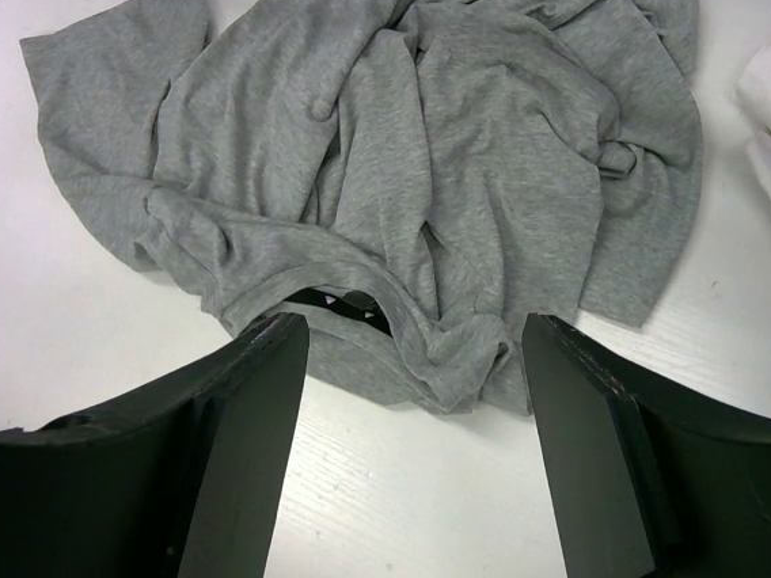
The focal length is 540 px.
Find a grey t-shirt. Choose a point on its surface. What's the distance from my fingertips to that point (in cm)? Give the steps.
Where the fingertips would meet: pixel (413, 325), depth ≈ 14.9 cm
Grey t-shirt: pixel (443, 126), depth ≈ 35.1 cm
Forward = object depth - fingertip depth = 35.1 - 14.9 = 20.2 cm
Right of the fingertips ≈ 1.9 cm
Down from the fingertips ≈ -10.2 cm
Straight-line distance = √(forward² + right² + down²) = √(20.2² + 1.9² + (-10.2)²) = 22.7 cm
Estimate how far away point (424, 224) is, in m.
0.37
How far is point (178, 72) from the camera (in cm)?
44.4
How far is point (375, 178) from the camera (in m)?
0.35
